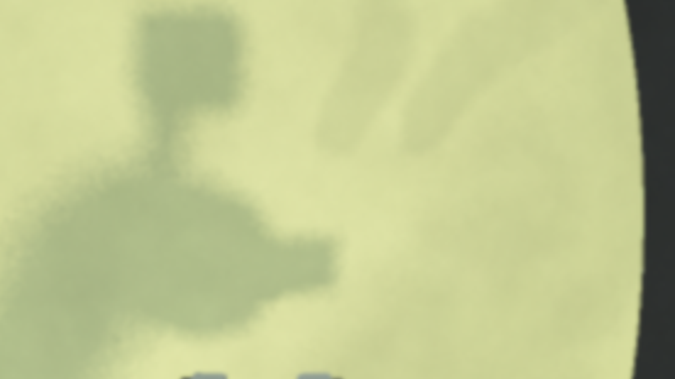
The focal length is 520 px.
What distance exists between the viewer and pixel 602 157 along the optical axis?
0.210m

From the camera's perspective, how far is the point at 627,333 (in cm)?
22.6

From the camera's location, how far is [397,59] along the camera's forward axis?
0.618 feet

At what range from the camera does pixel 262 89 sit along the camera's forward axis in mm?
181

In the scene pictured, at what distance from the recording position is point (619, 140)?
21.1 centimetres

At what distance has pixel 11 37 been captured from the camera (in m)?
0.161
